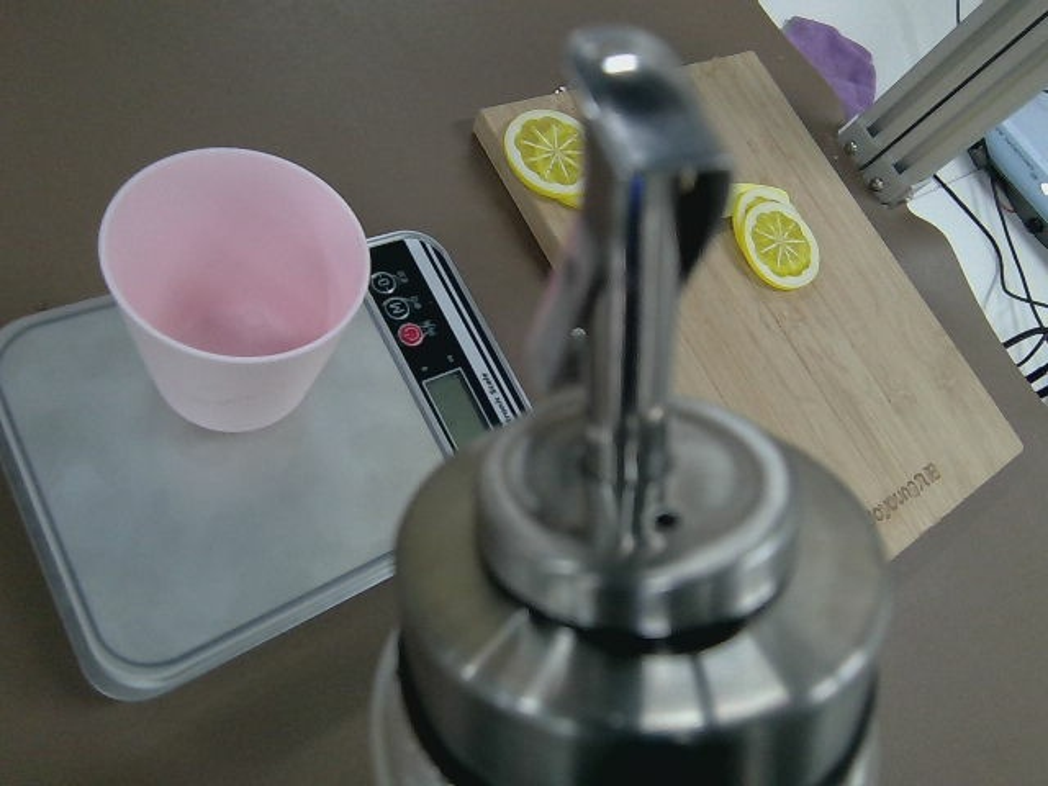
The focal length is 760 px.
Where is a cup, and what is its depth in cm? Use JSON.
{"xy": [234, 257], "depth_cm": 27.6}
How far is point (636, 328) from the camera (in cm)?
10.8
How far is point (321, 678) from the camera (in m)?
0.303
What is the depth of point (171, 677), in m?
0.253
